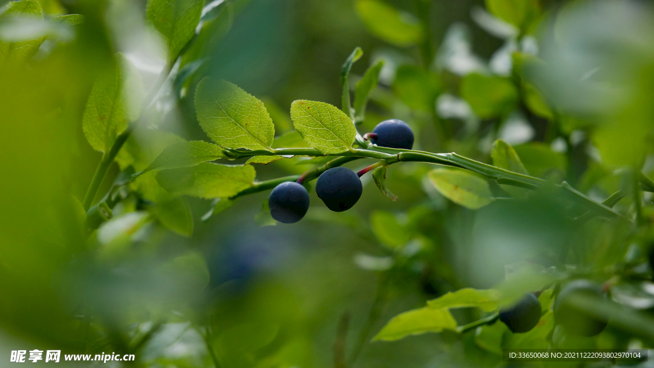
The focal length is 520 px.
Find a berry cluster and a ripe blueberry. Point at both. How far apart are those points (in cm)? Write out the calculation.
Berry cluster: at (336, 179), depth ≈ 7.7 cm
Ripe blueberry: at (576, 314), depth ≈ 8.0 cm
Difference across the image ≈ 4.2 cm
Depth difference = 8.0 − 7.7 = 0.3 cm
Total distance = √(difference across the image² + depth difference²) = √(4.2² + 0.3²) = 4.2 cm
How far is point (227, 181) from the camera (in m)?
0.083
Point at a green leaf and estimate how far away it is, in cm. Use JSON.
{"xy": [207, 179], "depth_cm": 8.1}
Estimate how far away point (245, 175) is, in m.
0.083
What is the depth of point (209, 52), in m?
0.092
